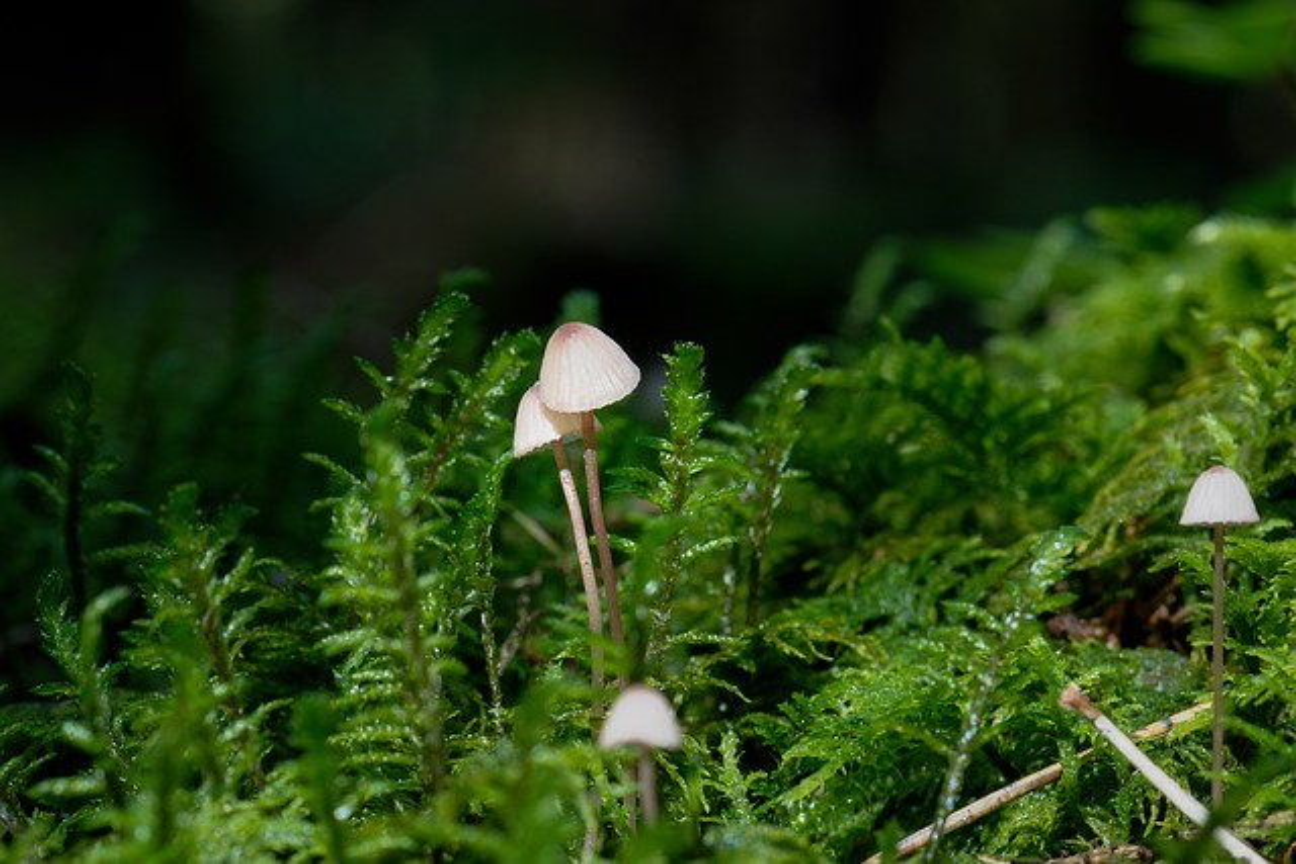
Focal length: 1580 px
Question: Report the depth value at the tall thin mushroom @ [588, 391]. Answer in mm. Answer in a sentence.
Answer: The depth is 166 mm.

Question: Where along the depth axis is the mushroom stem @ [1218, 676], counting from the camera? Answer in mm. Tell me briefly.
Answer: Maybe 158 mm.

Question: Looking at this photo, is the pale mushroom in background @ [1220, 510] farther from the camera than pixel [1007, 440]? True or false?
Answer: False.

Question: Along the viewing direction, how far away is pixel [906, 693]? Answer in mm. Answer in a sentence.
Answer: Pixel [906, 693] sits about 173 mm away.

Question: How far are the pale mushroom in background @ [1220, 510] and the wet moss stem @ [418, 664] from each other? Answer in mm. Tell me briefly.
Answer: Roughly 83 mm.

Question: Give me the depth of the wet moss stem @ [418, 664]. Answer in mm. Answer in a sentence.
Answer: Its depth is about 153 mm.

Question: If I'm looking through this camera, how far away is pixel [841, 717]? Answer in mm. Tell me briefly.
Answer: About 172 mm from the camera.

